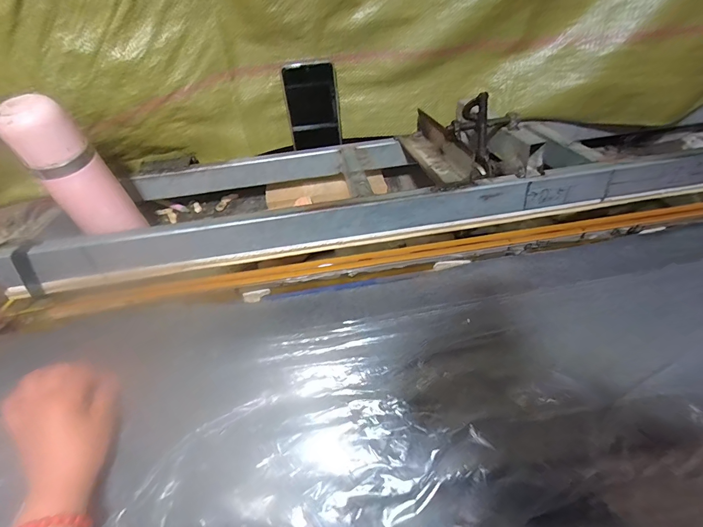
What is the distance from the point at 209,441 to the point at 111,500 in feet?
0.324

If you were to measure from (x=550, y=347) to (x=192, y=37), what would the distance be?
22.38 inches

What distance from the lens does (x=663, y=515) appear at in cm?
39.6

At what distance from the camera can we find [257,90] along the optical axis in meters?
0.532

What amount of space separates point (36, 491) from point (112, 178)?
319 mm

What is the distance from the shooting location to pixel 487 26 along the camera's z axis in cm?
48.8

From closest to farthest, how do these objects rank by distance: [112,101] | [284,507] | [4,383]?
[284,507] < [4,383] < [112,101]

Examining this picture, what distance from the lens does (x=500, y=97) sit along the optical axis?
0.550 m

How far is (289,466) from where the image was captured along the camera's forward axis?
35.9 centimetres

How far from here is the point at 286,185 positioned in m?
0.609

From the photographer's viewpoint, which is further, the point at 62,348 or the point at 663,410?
the point at 62,348

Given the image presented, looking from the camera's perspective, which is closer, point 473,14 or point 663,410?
point 663,410

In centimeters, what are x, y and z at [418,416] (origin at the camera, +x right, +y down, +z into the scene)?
(7.0, 15.9, 38.1)

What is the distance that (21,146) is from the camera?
1.164 feet

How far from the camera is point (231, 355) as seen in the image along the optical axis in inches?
16.92

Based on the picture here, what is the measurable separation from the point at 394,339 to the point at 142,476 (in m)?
0.292

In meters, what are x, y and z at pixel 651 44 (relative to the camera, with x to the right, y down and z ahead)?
(0.361, -0.264, 0.442)

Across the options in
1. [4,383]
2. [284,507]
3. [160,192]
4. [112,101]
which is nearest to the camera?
[284,507]

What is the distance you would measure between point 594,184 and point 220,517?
0.522 m

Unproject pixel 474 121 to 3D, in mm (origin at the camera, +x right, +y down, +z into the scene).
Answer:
(141, -163, 422)

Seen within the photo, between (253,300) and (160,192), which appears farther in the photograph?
(160,192)

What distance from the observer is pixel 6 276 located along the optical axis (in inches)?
15.33

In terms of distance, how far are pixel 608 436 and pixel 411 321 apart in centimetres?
22.4
